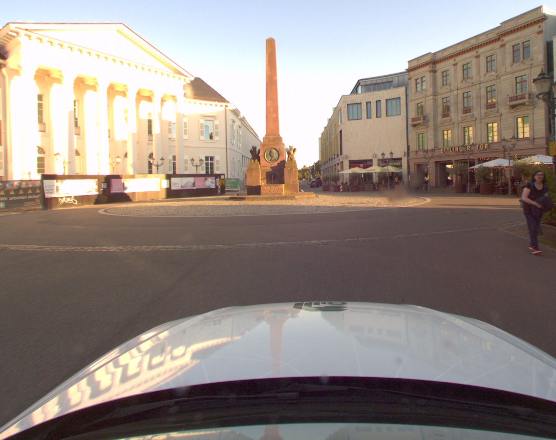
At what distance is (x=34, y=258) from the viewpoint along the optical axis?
7.70 m

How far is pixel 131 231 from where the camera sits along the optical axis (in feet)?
35.8

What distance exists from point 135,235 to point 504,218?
12096mm

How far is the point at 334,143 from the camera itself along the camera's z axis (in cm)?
5349

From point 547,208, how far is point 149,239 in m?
9.36

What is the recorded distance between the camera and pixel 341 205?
16.7 m

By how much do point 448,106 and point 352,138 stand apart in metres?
14.3

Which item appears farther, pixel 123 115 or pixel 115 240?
pixel 123 115

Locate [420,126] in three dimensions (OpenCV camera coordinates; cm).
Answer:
(1886, -1207, 4008)

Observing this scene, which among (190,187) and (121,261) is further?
(190,187)

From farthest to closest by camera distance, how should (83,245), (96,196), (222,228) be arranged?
(96,196) > (222,228) > (83,245)

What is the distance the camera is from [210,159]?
1922 inches

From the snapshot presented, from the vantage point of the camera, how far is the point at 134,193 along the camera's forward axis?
3312 centimetres

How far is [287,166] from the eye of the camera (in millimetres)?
22693

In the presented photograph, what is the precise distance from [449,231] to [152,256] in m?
7.34

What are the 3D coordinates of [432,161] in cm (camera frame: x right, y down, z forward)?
(1975, -719, 3891)

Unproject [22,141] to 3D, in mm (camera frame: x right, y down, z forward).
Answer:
(-21722, -6808, 30339)

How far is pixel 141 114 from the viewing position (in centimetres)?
4141

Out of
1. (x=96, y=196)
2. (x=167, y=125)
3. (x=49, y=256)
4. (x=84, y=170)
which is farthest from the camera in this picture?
(x=167, y=125)

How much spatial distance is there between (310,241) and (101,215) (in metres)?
13.4

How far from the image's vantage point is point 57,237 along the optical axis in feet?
34.5

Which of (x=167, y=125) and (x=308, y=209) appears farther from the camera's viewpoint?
(x=167, y=125)

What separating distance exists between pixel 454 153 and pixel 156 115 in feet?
116
